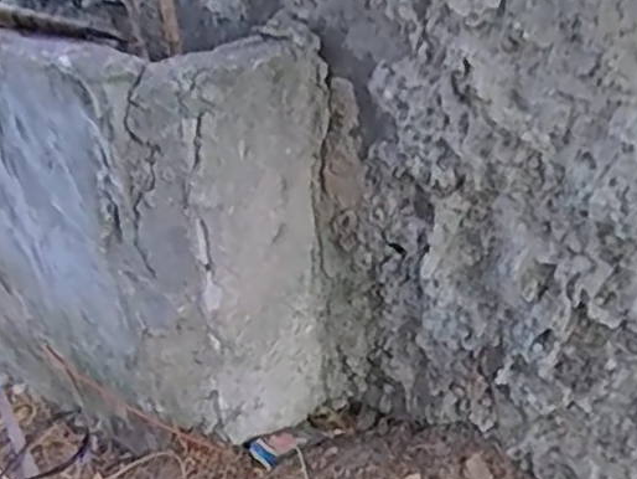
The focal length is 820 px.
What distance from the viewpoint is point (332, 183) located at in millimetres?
1093

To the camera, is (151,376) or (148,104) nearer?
(148,104)

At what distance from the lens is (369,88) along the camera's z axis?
1.011 metres

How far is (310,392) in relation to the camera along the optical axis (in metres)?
1.219

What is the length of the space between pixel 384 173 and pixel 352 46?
152 millimetres

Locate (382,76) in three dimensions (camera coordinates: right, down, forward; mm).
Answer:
(72, -185, 997)

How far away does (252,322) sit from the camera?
1079 millimetres

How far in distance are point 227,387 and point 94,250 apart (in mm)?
249

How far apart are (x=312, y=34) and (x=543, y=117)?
0.995 feet

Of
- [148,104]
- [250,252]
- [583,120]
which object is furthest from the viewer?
[250,252]

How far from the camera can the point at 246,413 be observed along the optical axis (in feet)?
3.674

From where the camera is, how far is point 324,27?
3.373 feet

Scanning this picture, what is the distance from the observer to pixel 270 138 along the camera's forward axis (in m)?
1.011

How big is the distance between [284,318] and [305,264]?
7.8cm

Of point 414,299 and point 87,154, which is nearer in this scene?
point 87,154

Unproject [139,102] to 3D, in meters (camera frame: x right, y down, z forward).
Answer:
(-0.202, -0.150, 0.941)

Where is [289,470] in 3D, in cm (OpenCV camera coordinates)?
(-3.9, 31.1, 107.6)

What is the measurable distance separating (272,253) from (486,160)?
297 mm

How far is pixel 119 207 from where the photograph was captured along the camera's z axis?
0.978m

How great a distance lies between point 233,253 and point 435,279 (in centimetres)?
25.4

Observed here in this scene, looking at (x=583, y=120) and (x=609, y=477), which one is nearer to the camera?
(x=583, y=120)

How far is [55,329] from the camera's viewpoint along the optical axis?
123.3 cm

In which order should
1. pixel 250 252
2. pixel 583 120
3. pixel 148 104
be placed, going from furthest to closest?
pixel 250 252, pixel 148 104, pixel 583 120
